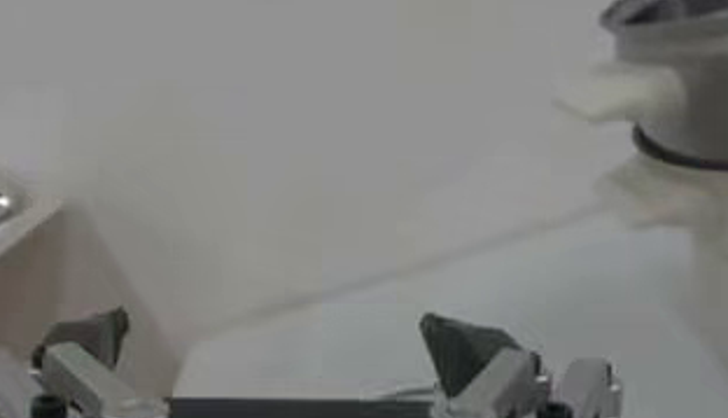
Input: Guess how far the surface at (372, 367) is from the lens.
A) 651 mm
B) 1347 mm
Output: A
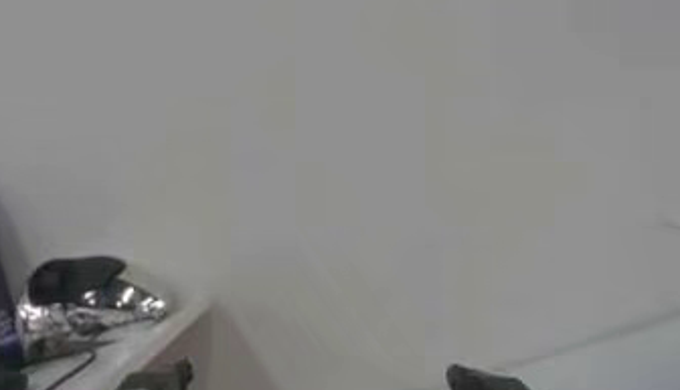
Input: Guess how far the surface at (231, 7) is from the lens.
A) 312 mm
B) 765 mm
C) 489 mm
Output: B
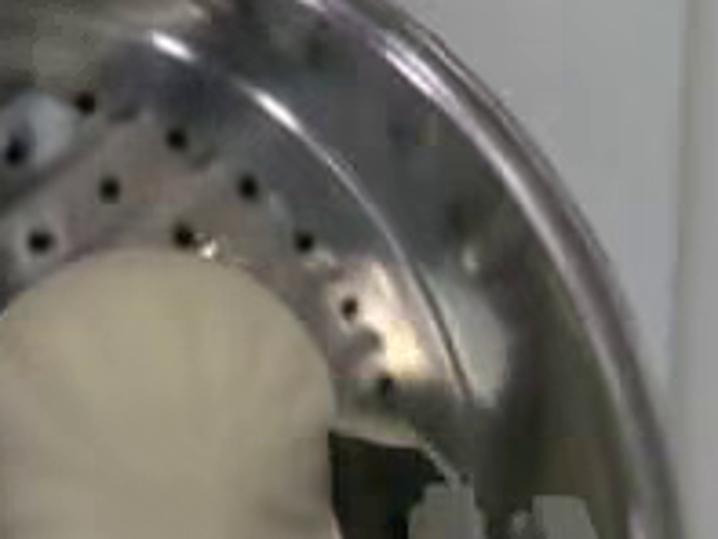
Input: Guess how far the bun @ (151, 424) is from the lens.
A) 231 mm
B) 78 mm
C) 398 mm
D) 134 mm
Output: A
